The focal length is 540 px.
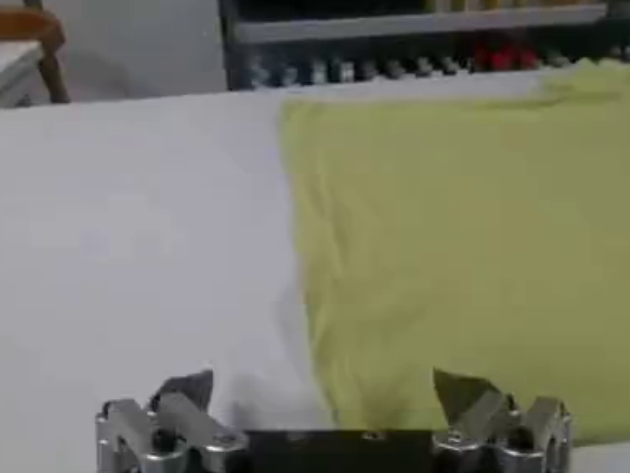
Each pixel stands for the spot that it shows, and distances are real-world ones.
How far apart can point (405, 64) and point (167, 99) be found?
1.01m

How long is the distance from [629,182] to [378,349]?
0.26 meters

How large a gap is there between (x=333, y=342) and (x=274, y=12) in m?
1.18

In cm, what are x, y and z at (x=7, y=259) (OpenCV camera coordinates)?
(-19.9, 1.5, 33.9)

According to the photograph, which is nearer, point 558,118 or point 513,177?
point 513,177

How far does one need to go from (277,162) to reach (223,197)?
0.07 m

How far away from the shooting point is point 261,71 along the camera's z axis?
1466mm

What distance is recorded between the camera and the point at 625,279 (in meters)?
0.30

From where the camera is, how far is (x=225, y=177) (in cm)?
43.0

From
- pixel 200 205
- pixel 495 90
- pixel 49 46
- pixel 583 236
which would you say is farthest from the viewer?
pixel 49 46

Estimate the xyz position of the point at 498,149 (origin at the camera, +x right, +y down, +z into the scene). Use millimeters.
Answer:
(151, -71, 454)

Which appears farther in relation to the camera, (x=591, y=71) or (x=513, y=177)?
(x=591, y=71)

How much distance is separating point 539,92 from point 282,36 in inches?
32.57

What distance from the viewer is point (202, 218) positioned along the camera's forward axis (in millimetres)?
377

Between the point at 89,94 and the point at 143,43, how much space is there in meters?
0.27

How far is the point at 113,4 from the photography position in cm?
171.7

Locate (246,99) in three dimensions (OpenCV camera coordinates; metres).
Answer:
(-0.077, -0.151, 0.596)

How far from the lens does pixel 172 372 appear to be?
0.826ft

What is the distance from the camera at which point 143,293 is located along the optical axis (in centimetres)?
30.5

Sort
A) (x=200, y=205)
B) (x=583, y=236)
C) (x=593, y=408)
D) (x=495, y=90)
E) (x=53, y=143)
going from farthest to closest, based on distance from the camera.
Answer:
1. (x=495, y=90)
2. (x=53, y=143)
3. (x=200, y=205)
4. (x=583, y=236)
5. (x=593, y=408)

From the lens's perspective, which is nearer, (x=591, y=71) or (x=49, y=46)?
(x=591, y=71)

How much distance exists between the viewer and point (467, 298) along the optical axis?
292 mm

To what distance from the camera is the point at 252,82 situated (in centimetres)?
142.2
